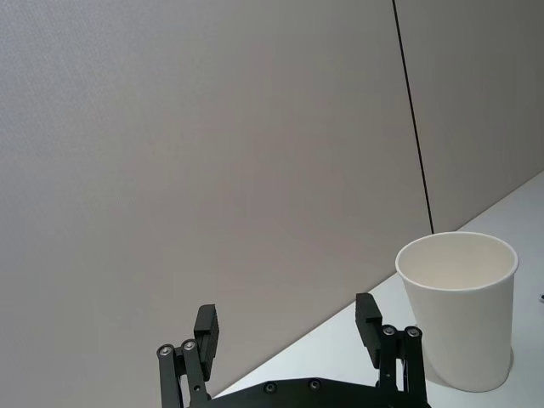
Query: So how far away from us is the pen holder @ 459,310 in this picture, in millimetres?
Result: Around 253 mm.
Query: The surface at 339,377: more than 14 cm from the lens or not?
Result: Yes.
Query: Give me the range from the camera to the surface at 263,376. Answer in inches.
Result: The camera is 14 in from the surface at 263,376.
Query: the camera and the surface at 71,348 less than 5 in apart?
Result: No.
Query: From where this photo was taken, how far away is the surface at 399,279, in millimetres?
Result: It's about 460 mm away.
